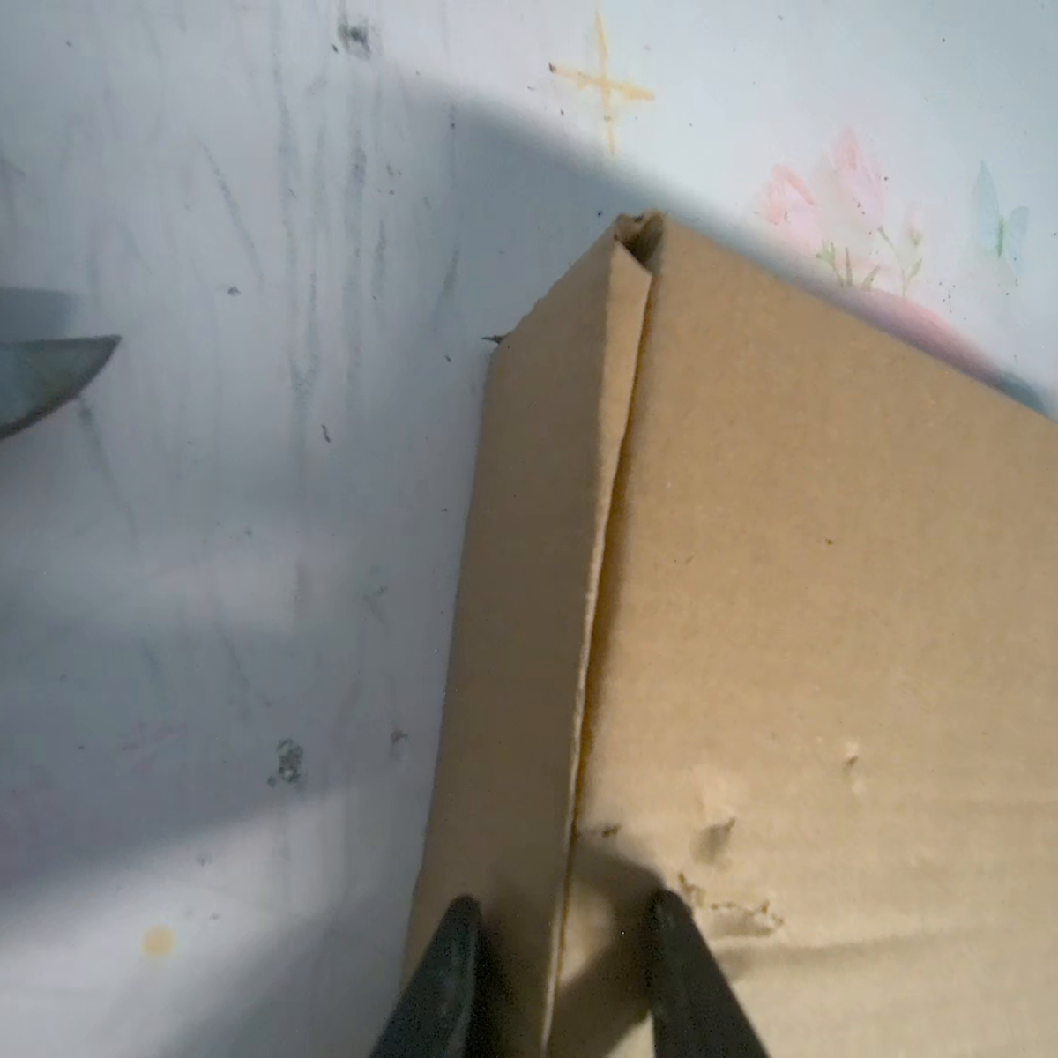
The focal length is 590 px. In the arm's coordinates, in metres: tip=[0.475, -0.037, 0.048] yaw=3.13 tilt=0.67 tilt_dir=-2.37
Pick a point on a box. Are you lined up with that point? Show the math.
Box: pixel (878, 674)
Spot straight below the gripper: (553, 922)
Error right in the picture ~ 0.064 m
Error up in the picture ~ 0.034 m
Picture right, in the arm's axes = (cos(yaw), sin(yaw)) = (cos(3.13), sin(3.13)) = (-1.000, 0.012)
Picture up, in the arm's axes = (-sin(yaw), cos(yaw)) = (-0.012, -1.000)
Move = error right * picture right + error up * picture up = 0.064 * (-1.000, 0.012) + 0.034 * (-0.012, -1.000) = (-0.064, -0.033) m
Target = tip + move = (0.475, -0.037) + (-0.064, -0.033) = (0.411, -0.070) m
Length of the move = sqrt((-0.064)**2 + (-0.033)**2) = 0.072 m
Lined up (within 0.02 m)? 0.072 >= 0.02, so no
